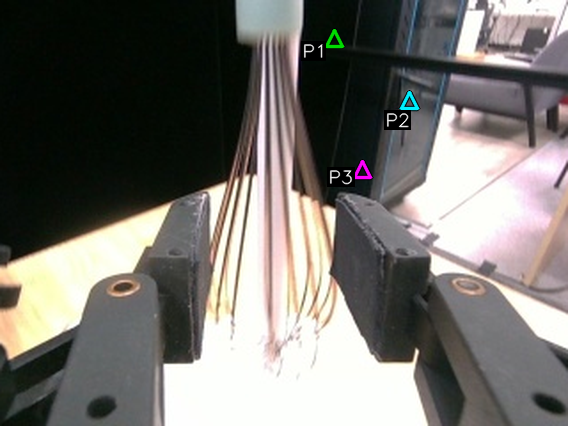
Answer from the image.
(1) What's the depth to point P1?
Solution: 133 cm.
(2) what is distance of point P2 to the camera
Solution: 175 cm.
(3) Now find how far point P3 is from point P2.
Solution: 41 cm.
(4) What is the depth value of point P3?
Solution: 162 cm.
